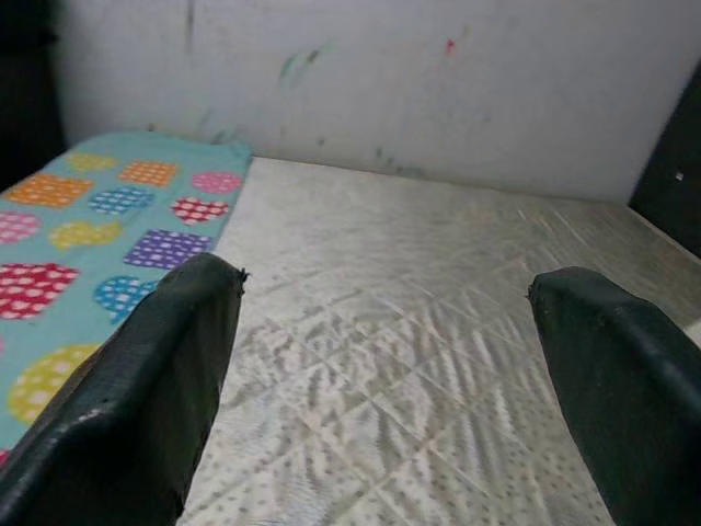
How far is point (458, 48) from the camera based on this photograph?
124.0 centimetres

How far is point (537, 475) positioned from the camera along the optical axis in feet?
1.784

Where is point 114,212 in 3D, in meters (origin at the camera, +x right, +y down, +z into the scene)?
(-0.493, -0.095, 0.928)

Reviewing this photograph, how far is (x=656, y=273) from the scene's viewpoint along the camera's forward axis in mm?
1066

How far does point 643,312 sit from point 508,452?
567 mm

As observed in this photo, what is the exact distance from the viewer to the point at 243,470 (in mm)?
496

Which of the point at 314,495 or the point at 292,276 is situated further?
the point at 292,276

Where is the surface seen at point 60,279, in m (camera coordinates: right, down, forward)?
(-0.471, 0.036, 0.723)

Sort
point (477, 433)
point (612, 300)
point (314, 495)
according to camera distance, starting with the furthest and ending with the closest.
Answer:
1. point (477, 433)
2. point (314, 495)
3. point (612, 300)

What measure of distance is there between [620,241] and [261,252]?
0.941 m

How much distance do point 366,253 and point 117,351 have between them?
88.8 cm

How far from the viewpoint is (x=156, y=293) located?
7.5 centimetres

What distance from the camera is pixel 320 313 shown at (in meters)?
0.750

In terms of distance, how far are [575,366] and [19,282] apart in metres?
0.838

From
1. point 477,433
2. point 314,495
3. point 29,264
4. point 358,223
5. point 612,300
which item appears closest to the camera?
point 612,300

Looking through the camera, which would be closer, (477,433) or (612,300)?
(612,300)

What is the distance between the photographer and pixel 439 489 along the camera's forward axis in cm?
50.9

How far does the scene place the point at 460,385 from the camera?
0.655m

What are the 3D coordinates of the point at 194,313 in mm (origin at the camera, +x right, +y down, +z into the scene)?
(-25, 9, 72)

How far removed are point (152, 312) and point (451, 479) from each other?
0.537 m

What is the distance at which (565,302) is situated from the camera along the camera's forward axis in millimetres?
88

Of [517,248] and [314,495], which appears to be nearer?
[314,495]

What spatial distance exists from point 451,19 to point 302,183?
59.5cm
